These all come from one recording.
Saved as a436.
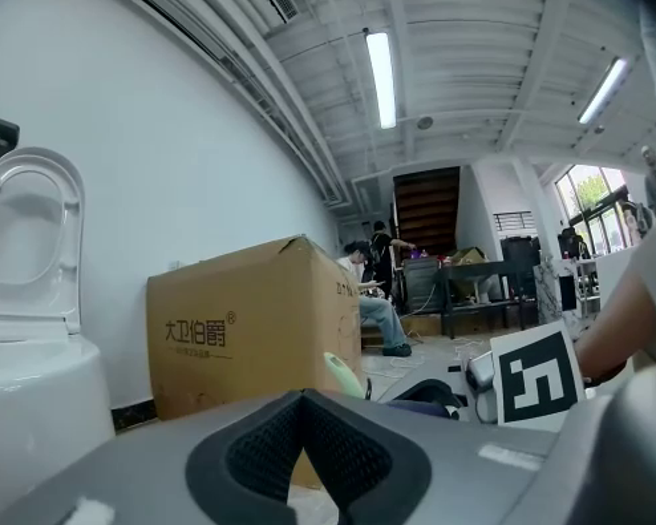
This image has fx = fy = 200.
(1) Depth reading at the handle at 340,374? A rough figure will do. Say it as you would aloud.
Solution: One hundred ninety-six millimetres
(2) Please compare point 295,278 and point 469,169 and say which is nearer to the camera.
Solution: Point 295,278
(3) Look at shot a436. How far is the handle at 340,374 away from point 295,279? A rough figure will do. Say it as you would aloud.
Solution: Two hundred eighty-five millimetres
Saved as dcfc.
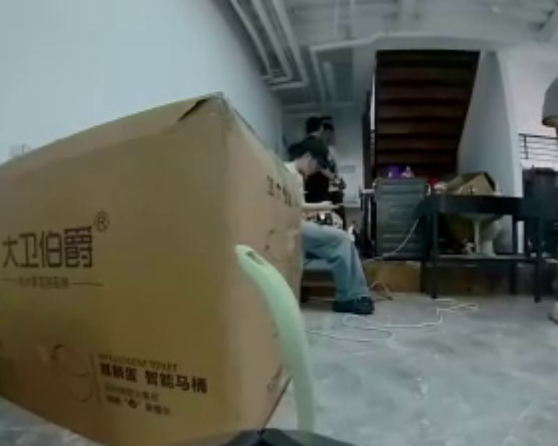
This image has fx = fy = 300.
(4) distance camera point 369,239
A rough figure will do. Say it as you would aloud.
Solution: Three thousand one hundred sixty-two millimetres
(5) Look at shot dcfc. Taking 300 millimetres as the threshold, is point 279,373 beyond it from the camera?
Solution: Yes
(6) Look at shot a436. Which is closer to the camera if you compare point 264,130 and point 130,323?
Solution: Point 130,323
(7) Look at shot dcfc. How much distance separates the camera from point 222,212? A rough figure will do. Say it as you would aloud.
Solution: Four hundred forty-two millimetres
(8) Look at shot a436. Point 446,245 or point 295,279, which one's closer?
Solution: Point 295,279
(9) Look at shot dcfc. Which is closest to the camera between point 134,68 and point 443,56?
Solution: Point 134,68
